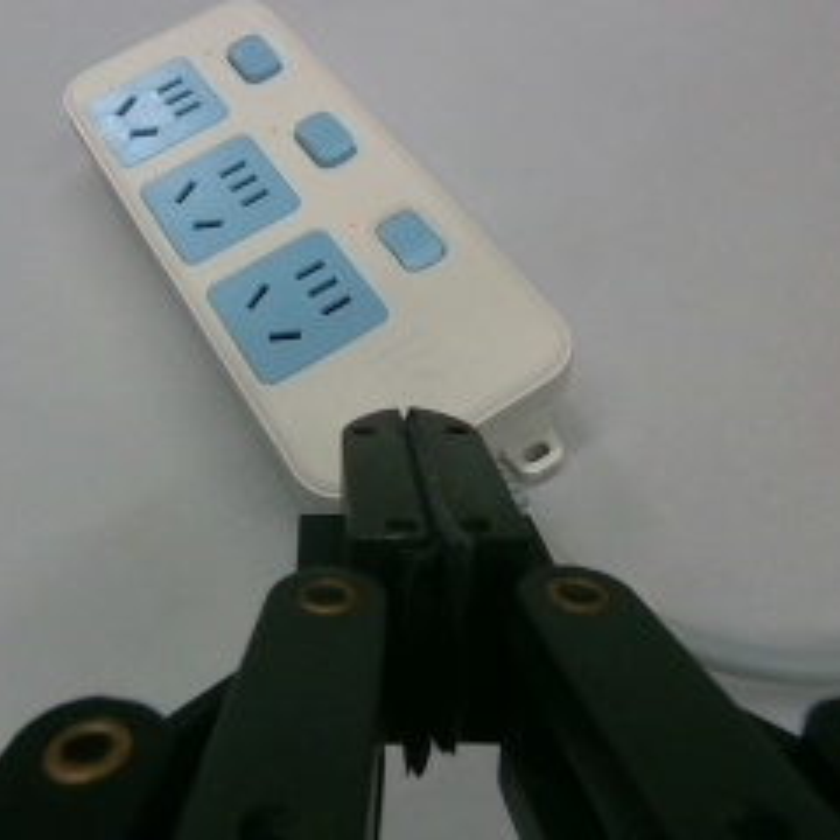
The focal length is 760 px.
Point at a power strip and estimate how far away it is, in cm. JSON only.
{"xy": [365, 309], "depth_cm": 17.9}
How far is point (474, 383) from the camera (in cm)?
16.7
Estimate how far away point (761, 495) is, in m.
0.179
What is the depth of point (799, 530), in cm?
17.4
